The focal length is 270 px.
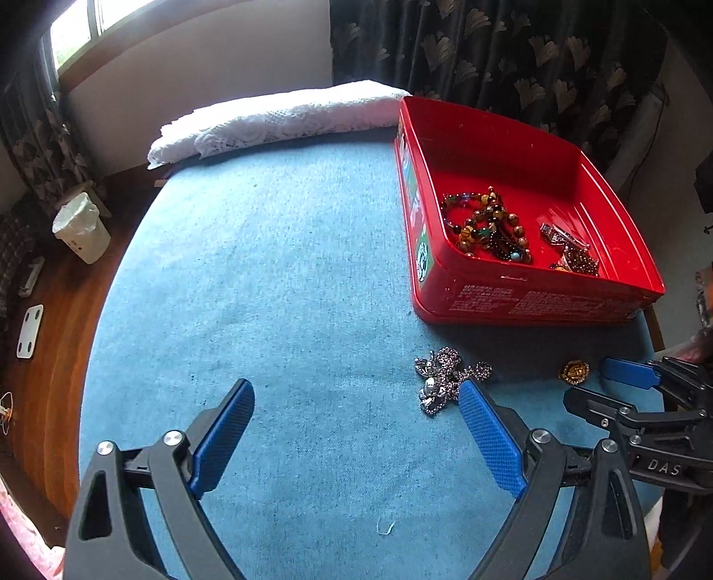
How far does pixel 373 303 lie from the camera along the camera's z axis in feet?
0.59

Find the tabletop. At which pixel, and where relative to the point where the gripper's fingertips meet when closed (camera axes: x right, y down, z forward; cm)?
[276,268], offset (-5.7, -6.0, 6.1)

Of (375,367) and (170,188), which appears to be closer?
(375,367)

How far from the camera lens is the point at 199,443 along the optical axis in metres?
0.07

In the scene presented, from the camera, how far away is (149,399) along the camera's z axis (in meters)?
0.14

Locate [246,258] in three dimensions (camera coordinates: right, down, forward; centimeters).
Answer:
(-8.4, -3.4, 19.5)

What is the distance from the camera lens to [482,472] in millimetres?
129

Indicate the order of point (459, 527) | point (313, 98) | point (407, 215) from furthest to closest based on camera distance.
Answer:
point (313, 98), point (407, 215), point (459, 527)

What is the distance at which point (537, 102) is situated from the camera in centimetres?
61.3

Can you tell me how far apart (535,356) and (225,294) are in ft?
0.75

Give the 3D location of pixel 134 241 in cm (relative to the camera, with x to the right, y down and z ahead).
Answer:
(-22.5, -6.3, 20.4)

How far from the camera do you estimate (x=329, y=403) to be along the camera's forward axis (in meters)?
0.15

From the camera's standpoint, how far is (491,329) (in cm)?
17.5

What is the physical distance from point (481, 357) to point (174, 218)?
0.958ft

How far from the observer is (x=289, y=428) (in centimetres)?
14.0

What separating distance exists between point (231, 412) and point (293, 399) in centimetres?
6.5

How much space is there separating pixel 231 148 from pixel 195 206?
3.80 inches

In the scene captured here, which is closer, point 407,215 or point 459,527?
point 459,527
